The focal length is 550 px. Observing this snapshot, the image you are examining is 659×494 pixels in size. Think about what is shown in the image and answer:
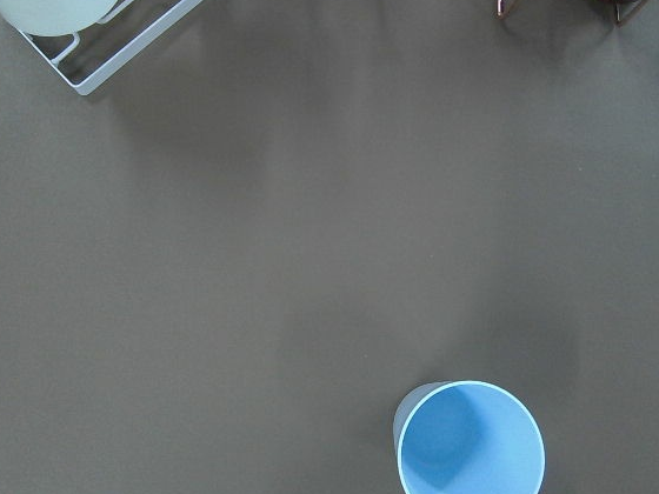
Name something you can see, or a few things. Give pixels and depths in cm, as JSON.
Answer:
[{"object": "light blue cup", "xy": [472, 455], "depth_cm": 34.0}]

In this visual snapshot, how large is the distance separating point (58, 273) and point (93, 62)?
0.148 metres

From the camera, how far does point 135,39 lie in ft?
1.239

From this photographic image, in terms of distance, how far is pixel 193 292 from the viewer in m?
0.367

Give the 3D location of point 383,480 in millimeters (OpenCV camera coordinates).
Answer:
(35, 152, 354)

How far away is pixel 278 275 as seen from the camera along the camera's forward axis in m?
0.370

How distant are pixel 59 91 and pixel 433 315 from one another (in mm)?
300

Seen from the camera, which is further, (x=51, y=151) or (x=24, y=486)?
(x=51, y=151)

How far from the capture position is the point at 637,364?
14.58 inches

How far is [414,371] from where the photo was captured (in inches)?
14.36

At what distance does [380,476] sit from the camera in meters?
0.355

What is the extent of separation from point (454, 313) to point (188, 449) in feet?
0.642

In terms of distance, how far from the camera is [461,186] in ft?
1.257

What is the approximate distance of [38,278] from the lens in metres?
0.364

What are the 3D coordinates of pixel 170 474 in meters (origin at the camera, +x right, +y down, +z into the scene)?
(-0.101, 0.145, 0.350)

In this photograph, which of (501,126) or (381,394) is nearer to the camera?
(381,394)

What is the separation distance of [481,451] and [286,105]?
0.862 ft
